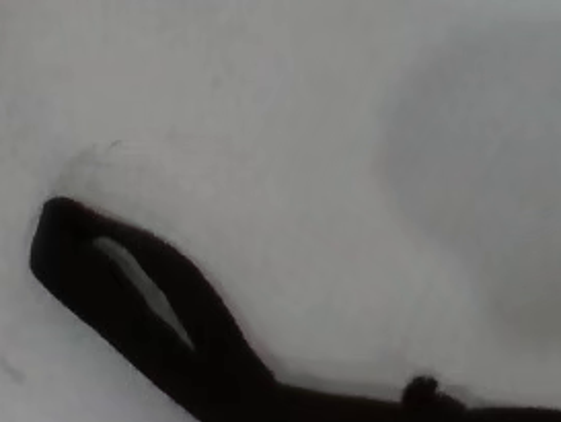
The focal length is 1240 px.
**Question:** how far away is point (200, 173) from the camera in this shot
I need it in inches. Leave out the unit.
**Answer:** 8.4

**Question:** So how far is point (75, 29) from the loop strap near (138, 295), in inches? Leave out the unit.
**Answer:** 1.8

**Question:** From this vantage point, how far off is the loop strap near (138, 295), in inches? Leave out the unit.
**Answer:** 8.2

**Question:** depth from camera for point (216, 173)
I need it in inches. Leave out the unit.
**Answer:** 8.5

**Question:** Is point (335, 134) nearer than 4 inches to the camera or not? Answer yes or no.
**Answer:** no

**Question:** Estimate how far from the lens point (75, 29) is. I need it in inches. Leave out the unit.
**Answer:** 8.4

